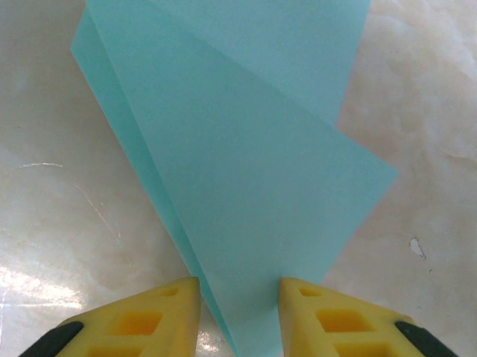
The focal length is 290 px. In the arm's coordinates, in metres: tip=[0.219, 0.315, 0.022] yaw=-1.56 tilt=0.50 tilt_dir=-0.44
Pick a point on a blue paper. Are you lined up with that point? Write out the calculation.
Blue paper: pixel (261, 191)
Going straight down, the gripper lands at: (232, 279)
Error right in the image ≈ 0.011 m
Error up in the image ≈ 0.031 m
Image right, in the arm's axes = (cos(yaw), sin(yaw)) = (cos(-1.56), sin(-1.56)) = (0.011, -1.000)
Image up, in the arm's axes = (-sin(yaw), cos(yaw)) = (1.000, 0.011)
Move = error right × image right + error up × image up = 0.011 × (0.011, -1.000) + 0.031 × (1.000, 0.011) = (0.031, -0.011) m
New position = tip + move = (0.219, 0.315) + (0.031, -0.011) = (0.250, 0.304) m
Distance to move = √(0.031² + (-0.011)²) = 0.033 m
Lined up (within 0.02 m)? 0.033 ≥ 0.02, so no
